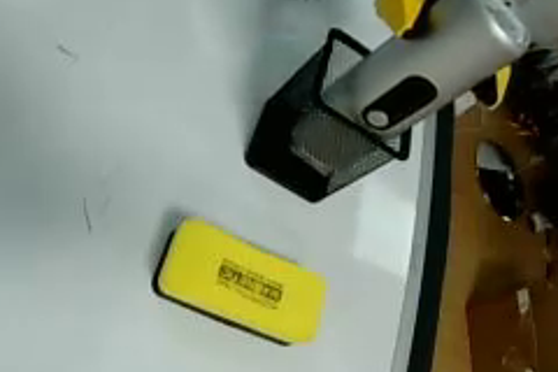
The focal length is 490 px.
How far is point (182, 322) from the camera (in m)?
0.30
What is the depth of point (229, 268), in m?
0.30
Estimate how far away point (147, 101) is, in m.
0.35
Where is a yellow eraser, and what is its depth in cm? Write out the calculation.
Pixel: (215, 273)
Edges: (227, 322), (259, 250)
Span in the image = √((259 - 227)² + (322 - 250)²) = 79 px
Physical span ≈ 5.1 cm
Depth = focal length · physical span / span in the image = 490 · 5.1 / 79 = 31.6 cm
